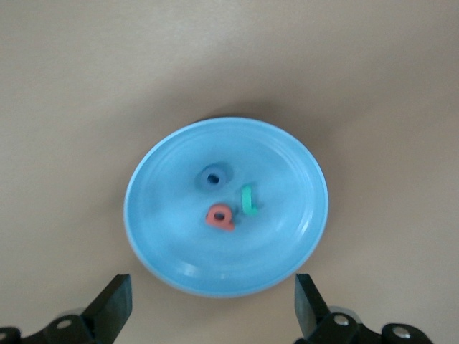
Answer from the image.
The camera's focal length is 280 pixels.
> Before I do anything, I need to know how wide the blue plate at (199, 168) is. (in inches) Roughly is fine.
8 in
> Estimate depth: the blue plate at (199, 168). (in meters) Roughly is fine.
0.27 m
